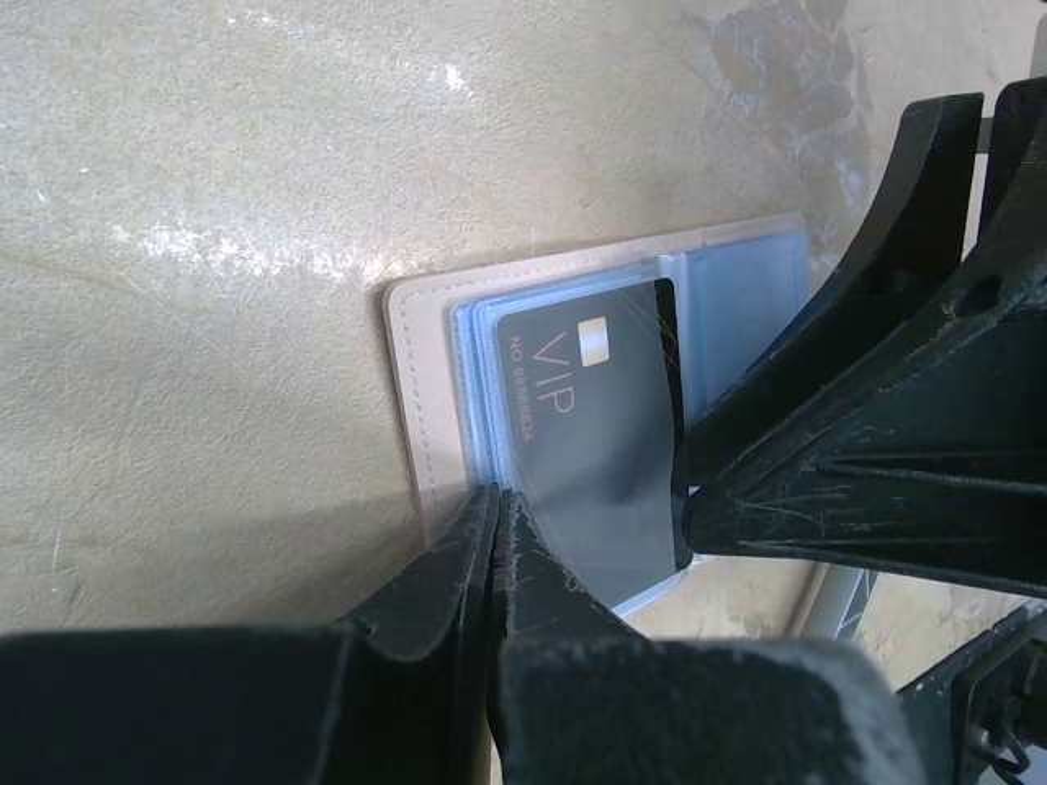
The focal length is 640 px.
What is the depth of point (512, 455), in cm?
15.4
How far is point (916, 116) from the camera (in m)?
0.162
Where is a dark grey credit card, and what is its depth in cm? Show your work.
Pixel: (591, 363)
Opposite edges: (583, 296), (615, 603)
Size in pixels = sqrt((615 - 583)^2 + (603 - 296)^2) = 309 px
Real size: about 8.6 cm
Distance from the camera = focal length * real size / size in pixels = 640 * 8.6 / 309 = 17.8 cm
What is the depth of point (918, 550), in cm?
14.3
